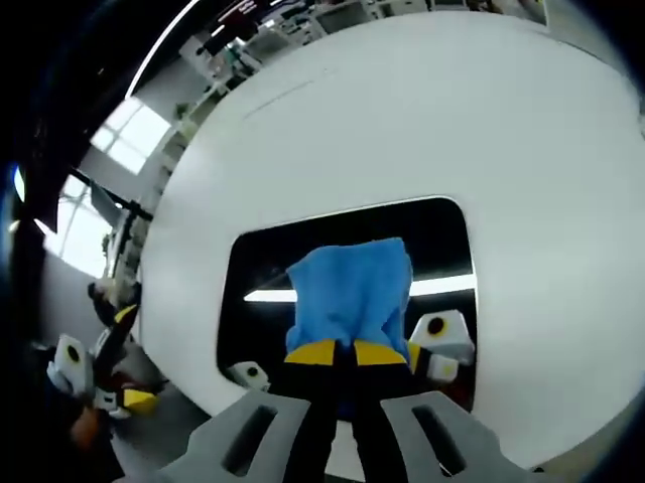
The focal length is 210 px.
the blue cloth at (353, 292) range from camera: 11.0 cm
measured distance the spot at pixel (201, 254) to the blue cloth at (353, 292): 26.4 cm
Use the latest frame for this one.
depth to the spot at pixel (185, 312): 24.6 cm
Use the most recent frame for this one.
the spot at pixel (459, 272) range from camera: 11.6 cm
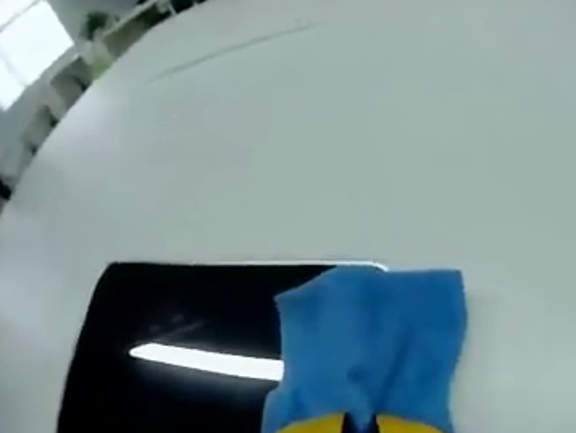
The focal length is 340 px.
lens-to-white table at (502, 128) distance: 19.1 cm
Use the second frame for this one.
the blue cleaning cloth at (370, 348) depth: 10.2 cm
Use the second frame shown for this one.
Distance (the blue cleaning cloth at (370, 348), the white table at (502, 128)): 18.0 cm
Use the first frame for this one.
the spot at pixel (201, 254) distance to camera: 27.4 cm
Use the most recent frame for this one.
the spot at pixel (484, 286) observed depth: 13.7 cm
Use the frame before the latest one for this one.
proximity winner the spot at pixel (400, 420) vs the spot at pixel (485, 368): the spot at pixel (400, 420)
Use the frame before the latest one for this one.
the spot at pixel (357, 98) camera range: 24.3 cm
